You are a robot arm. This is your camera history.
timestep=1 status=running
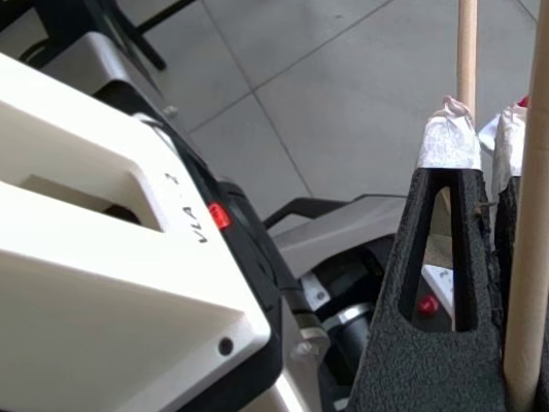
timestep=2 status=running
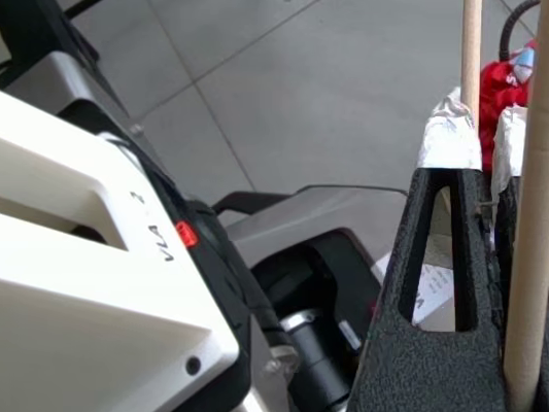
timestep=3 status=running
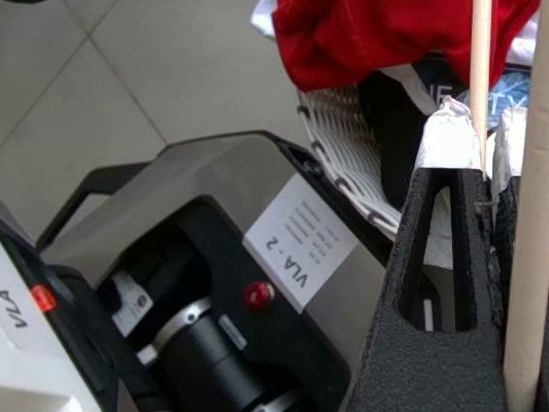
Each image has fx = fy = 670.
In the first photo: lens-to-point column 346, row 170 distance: 1.41 meters.
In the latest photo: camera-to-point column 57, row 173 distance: 1.26 meters.
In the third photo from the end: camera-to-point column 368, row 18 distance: 1.49 meters.
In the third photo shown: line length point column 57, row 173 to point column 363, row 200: 0.85 meters.
